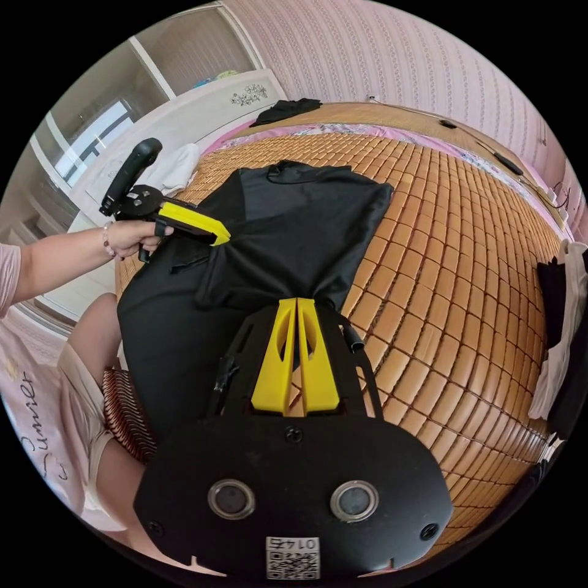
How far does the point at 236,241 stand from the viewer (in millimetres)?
246

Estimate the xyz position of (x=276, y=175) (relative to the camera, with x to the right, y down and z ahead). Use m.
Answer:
(-0.034, -0.268, 0.317)

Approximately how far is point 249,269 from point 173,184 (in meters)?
0.582

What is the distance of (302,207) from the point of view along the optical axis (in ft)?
0.827

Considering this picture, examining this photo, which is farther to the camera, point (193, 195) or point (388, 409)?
point (193, 195)

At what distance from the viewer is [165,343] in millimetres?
213

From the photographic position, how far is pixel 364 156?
11.30 inches

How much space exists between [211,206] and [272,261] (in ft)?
0.833

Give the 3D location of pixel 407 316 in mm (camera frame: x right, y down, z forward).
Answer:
(114, 17, 147)

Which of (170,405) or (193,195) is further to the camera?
(193,195)

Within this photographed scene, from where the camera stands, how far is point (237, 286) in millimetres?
210

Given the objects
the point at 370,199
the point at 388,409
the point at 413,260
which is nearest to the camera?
the point at 388,409

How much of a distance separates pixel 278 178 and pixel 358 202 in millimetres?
191

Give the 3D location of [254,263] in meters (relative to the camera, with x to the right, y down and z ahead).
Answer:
(-0.050, -0.047, 0.220)

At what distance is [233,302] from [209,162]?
853 mm

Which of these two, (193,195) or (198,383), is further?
(193,195)

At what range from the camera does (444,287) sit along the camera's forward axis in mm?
145

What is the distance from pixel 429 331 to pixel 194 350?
10.51 inches

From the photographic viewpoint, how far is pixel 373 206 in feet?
0.671

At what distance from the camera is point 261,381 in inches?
2.59

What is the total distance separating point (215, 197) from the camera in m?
0.345

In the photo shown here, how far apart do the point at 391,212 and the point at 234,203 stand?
0.973ft

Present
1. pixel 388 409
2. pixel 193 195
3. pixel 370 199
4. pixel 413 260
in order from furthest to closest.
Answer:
pixel 193 195, pixel 370 199, pixel 413 260, pixel 388 409
